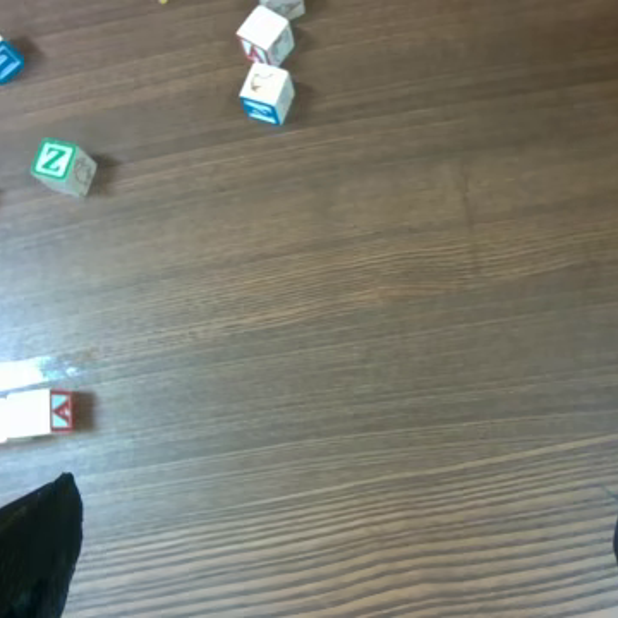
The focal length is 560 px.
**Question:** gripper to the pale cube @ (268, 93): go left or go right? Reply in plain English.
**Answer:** The side of the gripper that the pale cube @ (268, 93) is on is the left.

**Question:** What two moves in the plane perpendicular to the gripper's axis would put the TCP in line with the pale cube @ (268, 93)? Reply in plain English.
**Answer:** The sideways and vertical offset from the gripper's axis to the pale cube @ (268, 93) is 0.062 m left and 0.045 m up.

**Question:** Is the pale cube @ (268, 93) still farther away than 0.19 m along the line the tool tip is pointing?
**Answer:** yes

